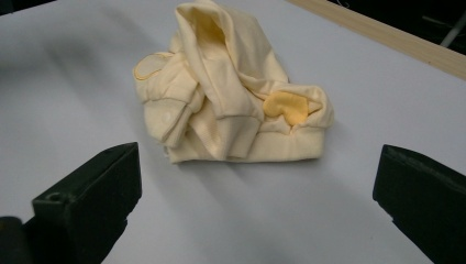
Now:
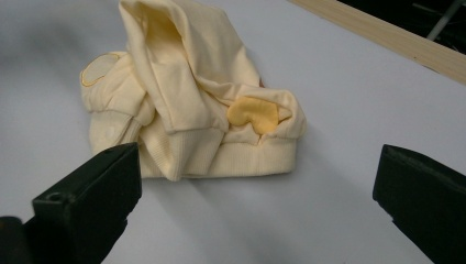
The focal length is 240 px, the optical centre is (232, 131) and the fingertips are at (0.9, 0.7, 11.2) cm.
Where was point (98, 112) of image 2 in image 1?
[154, 101]
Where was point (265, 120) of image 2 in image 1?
[296, 112]
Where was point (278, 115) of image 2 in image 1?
[307, 108]
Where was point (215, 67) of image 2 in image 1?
[252, 66]
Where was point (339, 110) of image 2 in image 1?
[360, 107]
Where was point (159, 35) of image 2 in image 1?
[203, 37]
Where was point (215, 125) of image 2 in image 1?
[254, 115]
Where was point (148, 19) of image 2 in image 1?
[197, 22]
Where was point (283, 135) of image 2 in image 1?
[314, 124]
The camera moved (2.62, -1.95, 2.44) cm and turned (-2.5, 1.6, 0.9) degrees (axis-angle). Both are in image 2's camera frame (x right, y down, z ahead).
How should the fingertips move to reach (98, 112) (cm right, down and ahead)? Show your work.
Match in image 1: (154, 101)
Lens distortion: small
Corrected for the turn = (154, 101) rotated by (2.5, -1.6, -0.9) degrees = (145, 91)
Disparity in x = 145 − 98 = 47 px
Pixels from centre = 145 − 232 = -87 px
Depth = (focal length × move right − pixels from centre × move ahead) / disparity = (240 × 2.62 − (-87) × 2.44) / 47 = (628.8 − (-212.28)) / 47 = 841.08 / 47 = 17.9 cm
Right of the camera = (x − centre x) × depth / focal length = (98 − 232) × 17.9 / 240 = -10.0 cm
Down from the camera = (y − centre y) × depth / focal length = (112 − 131) × 17.9 / 240 = -1.4 cm
From the fingertips = (right, down, depth) − fingertips = (-10.0, -1.4, 17.9) − (0.9, 0.7, 11.2) = (-10.9, -2.1, 6.7) cm
Between the fingers? no
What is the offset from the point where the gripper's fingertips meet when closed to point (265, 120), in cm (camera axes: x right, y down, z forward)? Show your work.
Match in image 1: (296, 112)
Lens distortion: small
Corrected for the turn = (296, 112) rotated by (2.5, -1.6, -0.9) degrees = (289, 101)
Disparity in x = 289 − 265 = 24 px
Pixels from centre = 289 − 232 = 57 px
Depth = (focal length × move right − pixels from centre × move ahead) / disparity = (240 × 2.62 − 57 × 2.44) / 24 = (628.8 − 139.08) / 24 = 489.72 / 24 = 20.4 cm
Right of the camera = (x − centre x) × depth / focal length = (265 − 232) × 20.4 / 240 = 2.8 cm
Down from the camera = (y − centre y) × depth / focal length = (120 − 131) × 20.4 / 240 = -0.9 cm
From the fingertips = (right, down, depth) − fingertips = (2.8, -0.9, 20.4) − (0.9, 0.7, 11.2) = (1.9, -1.6, 9.2) cm
Between the fingers? no
